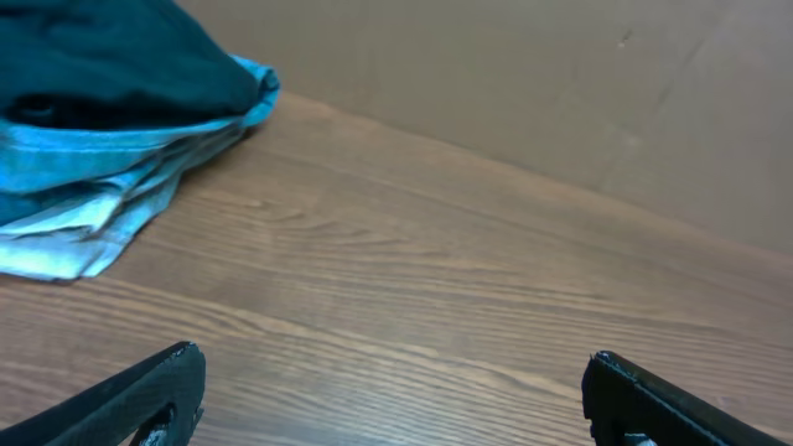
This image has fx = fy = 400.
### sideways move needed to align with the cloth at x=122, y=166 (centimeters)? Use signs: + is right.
-17.4

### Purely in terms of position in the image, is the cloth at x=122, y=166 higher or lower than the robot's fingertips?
Higher

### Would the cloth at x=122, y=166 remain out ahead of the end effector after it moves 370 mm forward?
Nope

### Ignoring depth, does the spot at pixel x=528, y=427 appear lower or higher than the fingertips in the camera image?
Lower

